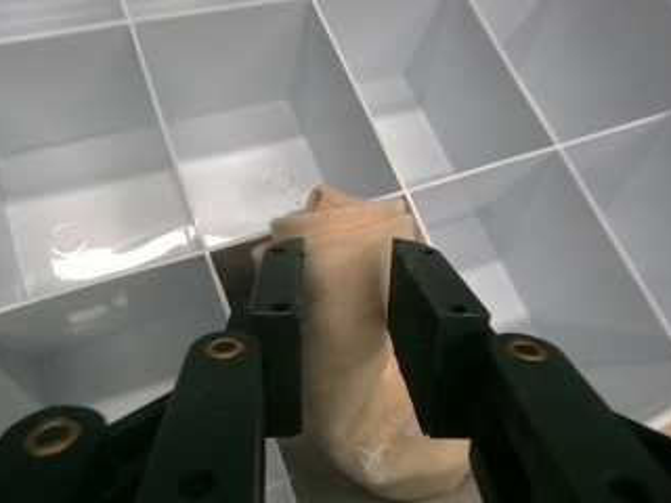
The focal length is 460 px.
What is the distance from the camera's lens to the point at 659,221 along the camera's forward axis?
0.639 feet

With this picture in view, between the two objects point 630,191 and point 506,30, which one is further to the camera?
point 506,30

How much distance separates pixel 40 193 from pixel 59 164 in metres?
0.014

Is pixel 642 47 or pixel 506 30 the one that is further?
pixel 506 30

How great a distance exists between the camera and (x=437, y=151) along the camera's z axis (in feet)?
0.704

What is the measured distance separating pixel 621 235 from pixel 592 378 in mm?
80

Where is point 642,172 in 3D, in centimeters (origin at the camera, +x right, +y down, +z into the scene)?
(12.7, -3.3, 19.7)

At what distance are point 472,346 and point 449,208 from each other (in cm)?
11.1

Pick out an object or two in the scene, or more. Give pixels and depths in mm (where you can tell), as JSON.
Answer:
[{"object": "rolled sock", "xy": [353, 346]}, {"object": "tray", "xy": [72, 137], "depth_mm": 170}]

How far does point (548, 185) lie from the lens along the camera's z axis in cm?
16.7

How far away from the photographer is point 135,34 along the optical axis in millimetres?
136

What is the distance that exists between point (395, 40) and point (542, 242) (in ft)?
0.343

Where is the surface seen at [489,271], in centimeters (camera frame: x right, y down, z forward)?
(6.5, 0.9, 20.0)

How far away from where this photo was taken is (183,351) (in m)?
0.158

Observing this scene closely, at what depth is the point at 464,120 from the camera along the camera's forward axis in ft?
0.647

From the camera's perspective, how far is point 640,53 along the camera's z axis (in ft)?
0.609

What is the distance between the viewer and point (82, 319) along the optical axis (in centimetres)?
12.7

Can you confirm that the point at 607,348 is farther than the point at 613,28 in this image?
No
